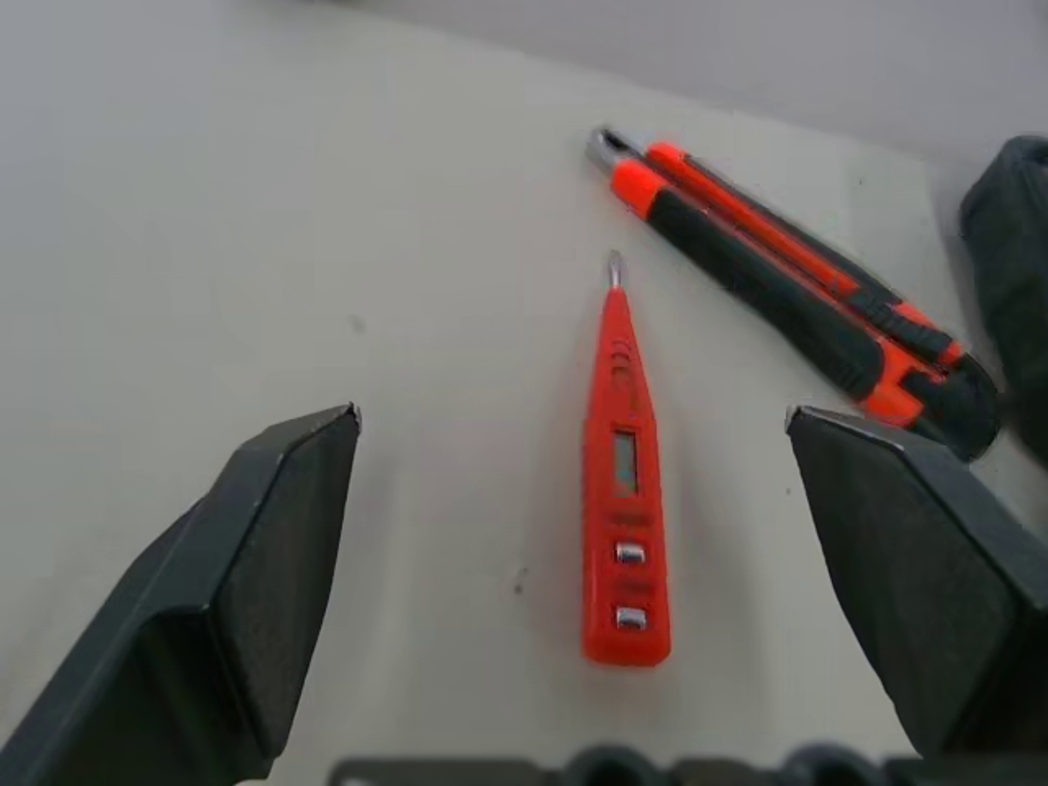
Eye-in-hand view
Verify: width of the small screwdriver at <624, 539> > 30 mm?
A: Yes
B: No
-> B
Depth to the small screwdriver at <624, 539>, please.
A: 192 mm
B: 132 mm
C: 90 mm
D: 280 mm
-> B
